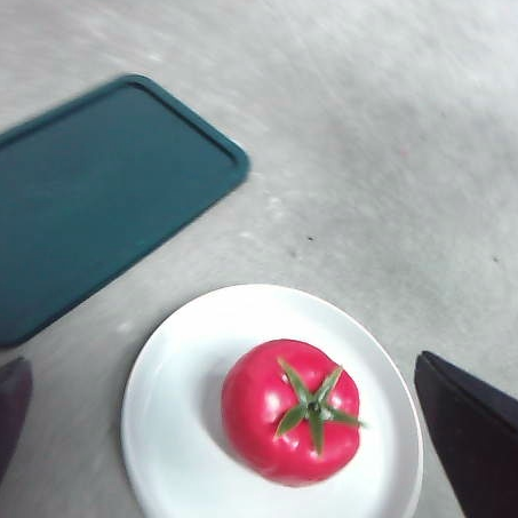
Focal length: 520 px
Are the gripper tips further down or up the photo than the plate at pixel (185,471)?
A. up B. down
A. up
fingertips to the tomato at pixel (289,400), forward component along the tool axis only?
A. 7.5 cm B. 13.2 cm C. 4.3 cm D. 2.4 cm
B. 13.2 cm
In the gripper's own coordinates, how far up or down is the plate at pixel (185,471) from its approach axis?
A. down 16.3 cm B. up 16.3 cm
A. down 16.3 cm
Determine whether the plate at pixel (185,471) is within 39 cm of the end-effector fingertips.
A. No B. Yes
B. Yes
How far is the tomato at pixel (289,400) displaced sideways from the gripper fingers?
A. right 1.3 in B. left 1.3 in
A. right 1.3 in
